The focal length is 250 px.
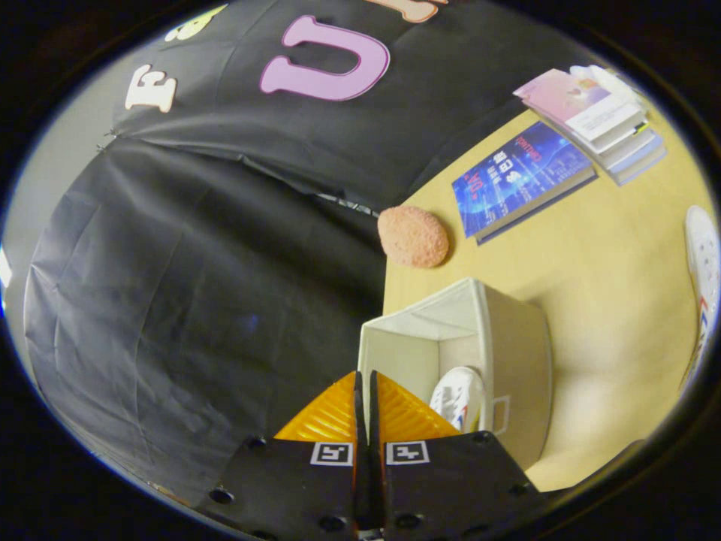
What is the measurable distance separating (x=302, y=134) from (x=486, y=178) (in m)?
0.56

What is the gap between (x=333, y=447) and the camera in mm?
61

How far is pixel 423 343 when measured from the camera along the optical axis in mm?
374

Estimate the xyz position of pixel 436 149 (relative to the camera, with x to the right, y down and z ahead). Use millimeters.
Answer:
(227, -424, 642)

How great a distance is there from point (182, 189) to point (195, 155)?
0.607 feet

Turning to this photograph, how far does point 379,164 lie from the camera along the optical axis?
2.369 ft

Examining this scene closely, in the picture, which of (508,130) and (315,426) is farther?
(508,130)

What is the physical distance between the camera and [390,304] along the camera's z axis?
23.91 inches

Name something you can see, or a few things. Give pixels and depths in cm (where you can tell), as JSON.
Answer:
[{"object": "box", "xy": [482, 330], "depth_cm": 15.7}, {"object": "table", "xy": [602, 248]}]

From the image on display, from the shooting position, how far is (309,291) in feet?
2.29

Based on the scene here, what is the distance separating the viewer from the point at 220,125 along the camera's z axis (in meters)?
0.59

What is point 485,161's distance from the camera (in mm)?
399

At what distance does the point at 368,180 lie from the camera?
0.78 m

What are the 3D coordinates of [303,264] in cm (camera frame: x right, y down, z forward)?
(-17.1, -2.0, 72.0)

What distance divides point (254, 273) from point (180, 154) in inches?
25.12

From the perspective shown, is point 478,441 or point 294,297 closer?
point 478,441

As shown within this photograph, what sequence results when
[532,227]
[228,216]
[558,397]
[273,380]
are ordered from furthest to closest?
[228,216], [273,380], [532,227], [558,397]

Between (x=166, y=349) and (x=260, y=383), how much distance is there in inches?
11.41
